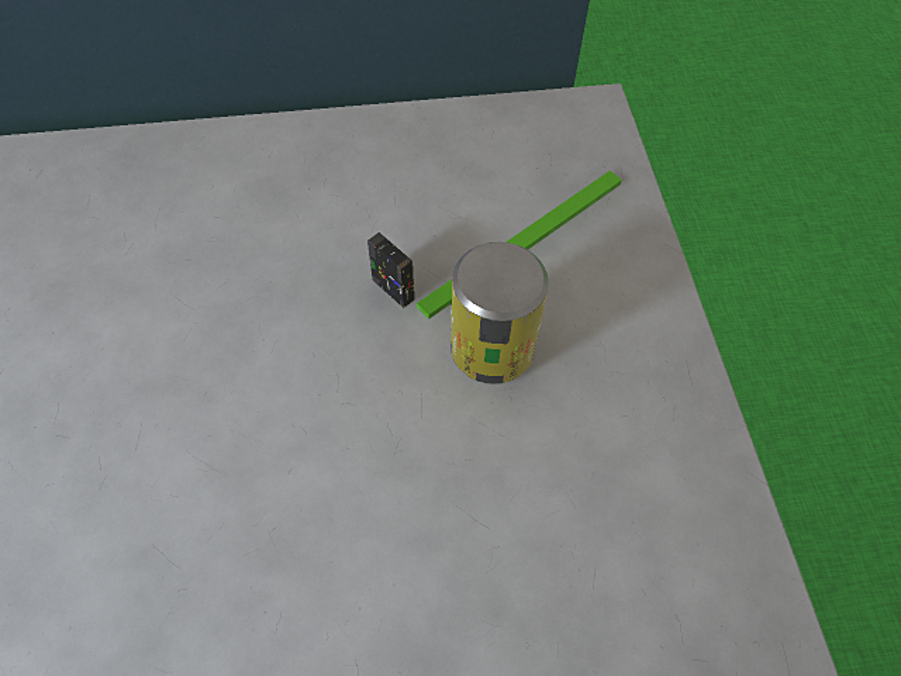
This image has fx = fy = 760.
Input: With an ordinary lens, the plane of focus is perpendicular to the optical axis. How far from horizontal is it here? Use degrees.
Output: 31
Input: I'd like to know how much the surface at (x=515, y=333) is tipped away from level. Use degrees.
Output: 90
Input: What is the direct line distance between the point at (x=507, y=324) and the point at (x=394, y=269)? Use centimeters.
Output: 13.3
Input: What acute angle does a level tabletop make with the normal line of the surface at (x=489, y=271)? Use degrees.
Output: 90
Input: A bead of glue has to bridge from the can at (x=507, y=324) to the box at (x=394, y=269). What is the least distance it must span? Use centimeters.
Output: 5.1
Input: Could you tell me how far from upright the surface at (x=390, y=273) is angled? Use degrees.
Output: 0
